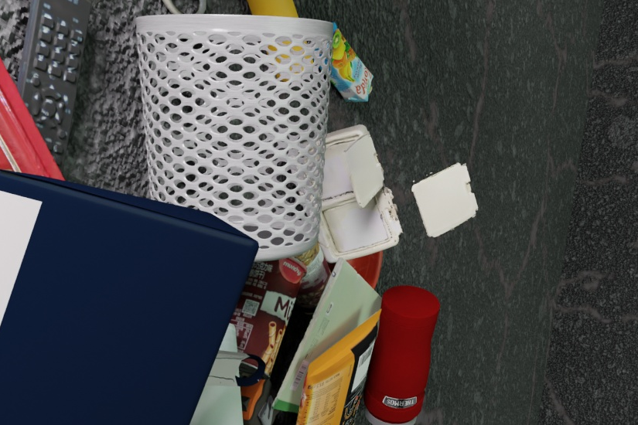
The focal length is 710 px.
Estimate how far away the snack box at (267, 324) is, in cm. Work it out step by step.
Edge pixels: (302, 264), (266, 373)
Real span ≈ 11.8 cm
Apparent span = √((302 − 266)² + (373 − 264)²) = 115 px
Depth = focal length × real span / apparent span = 710 × 11.8 / 115 = 72.9 cm
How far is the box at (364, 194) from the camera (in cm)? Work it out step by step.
Edge pixels: (321, 198), (476, 199)
Real span ≈ 16.6 cm
Apparent span = √((476 − 321)² + (199 − 198)²) = 155 px
Depth = focal length × real span / apparent span = 710 × 16.6 / 155 = 76.0 cm
